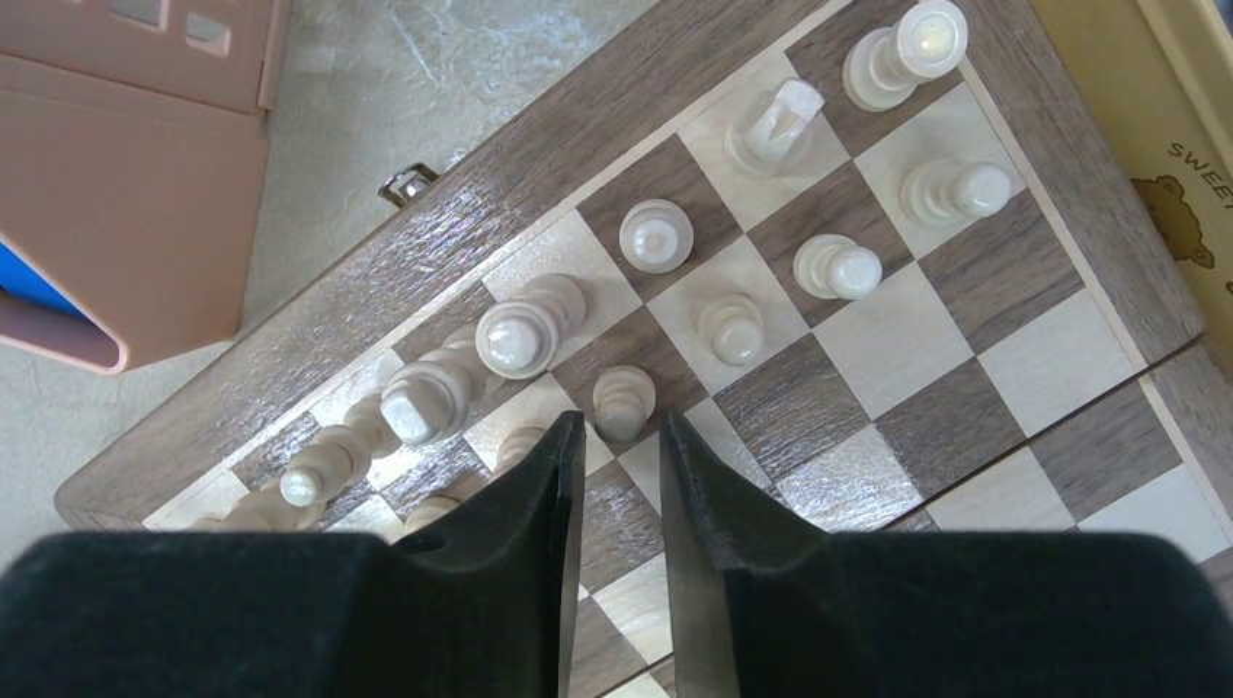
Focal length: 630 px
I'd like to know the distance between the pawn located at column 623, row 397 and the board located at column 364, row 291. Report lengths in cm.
7 cm or so.

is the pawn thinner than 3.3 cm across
Yes

